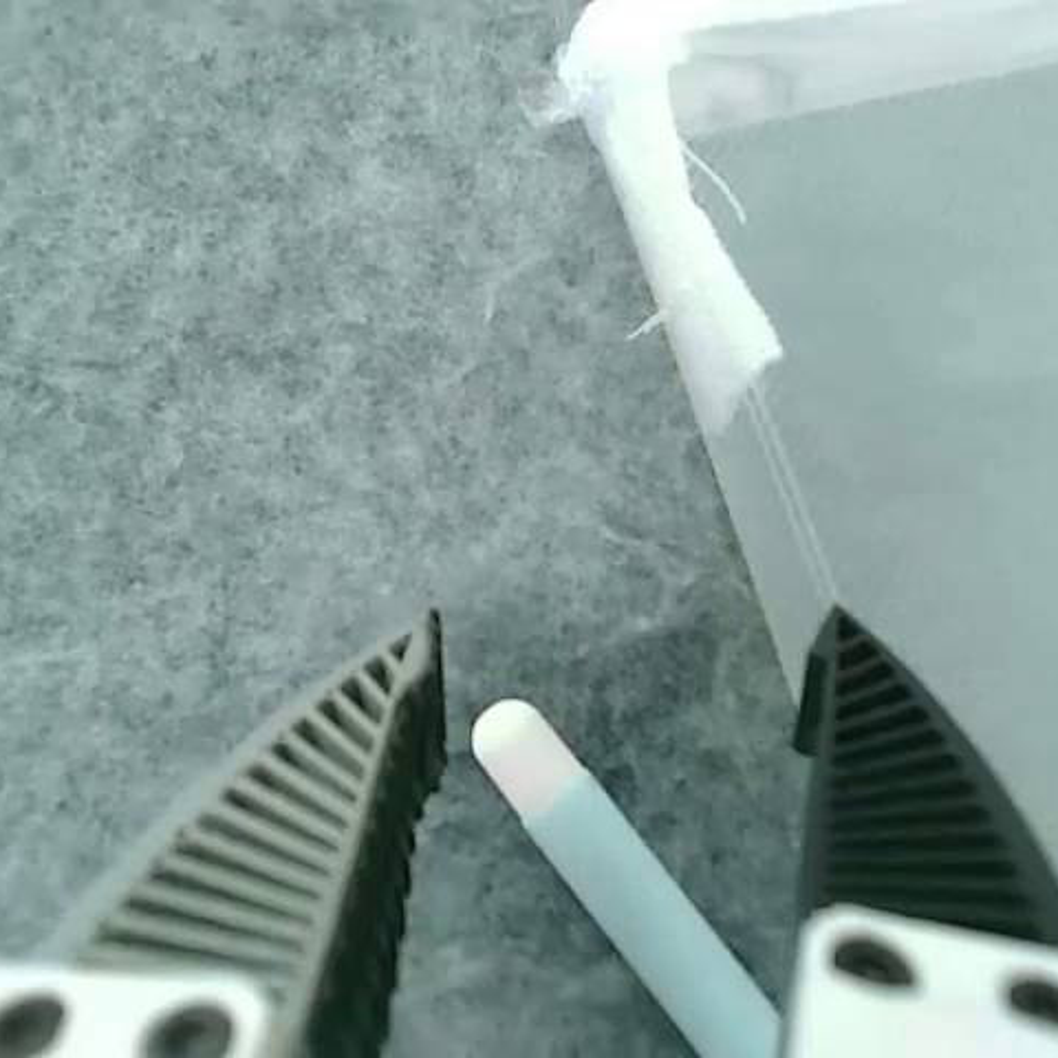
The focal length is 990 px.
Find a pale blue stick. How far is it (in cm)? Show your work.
Location: (600, 873)
Edges: (590, 913), (658, 861)
Size in the image = √((658 - 590)² + (913 - 861)²) = 86 px
True size ≈ 1.2 cm
Distance from the camera = focal length · true size / size in the image = 990 · 1.2 / 86 = 13.8 cm
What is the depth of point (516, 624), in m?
0.153
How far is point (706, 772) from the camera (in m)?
0.150
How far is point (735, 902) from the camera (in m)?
0.147
